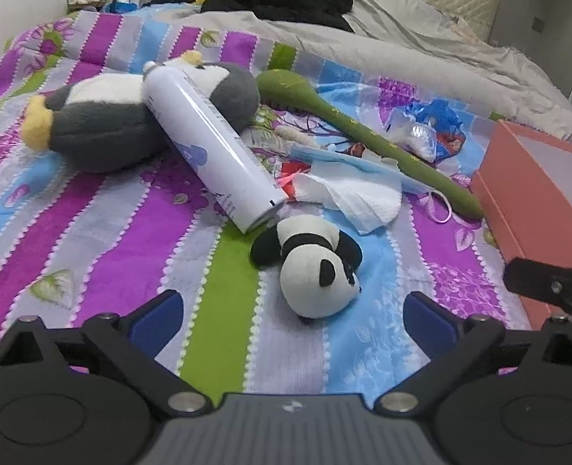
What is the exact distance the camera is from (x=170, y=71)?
0.381m

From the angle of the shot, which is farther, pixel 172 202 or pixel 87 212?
pixel 172 202

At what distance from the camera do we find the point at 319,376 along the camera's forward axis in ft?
0.859

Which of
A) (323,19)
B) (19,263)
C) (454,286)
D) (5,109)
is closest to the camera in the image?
(19,263)

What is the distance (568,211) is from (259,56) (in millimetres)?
615

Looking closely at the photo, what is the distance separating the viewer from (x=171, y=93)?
0.372 meters

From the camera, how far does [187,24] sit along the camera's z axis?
68.3cm

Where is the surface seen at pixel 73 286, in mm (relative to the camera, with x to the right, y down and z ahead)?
(-194, 51, 286)

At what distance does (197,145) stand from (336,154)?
18.1cm

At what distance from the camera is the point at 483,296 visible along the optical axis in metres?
0.344

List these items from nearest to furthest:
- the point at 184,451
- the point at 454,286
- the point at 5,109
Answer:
the point at 184,451, the point at 454,286, the point at 5,109

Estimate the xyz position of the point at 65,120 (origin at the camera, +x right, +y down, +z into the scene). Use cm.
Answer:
(-24.7, -12.1, 33.3)

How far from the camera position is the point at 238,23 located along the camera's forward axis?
69.5 cm

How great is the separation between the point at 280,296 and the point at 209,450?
27.6 centimetres

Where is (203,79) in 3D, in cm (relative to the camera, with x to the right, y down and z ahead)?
(-11.0, -20.0, 43.6)

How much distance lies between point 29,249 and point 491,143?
613mm

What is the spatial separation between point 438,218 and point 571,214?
187mm

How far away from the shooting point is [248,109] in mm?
483

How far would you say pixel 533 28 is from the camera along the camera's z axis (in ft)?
5.371

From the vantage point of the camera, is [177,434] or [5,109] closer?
[177,434]

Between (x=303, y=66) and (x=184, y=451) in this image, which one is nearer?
(x=184, y=451)

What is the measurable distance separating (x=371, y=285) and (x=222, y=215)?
183 millimetres

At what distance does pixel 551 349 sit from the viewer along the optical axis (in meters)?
0.072
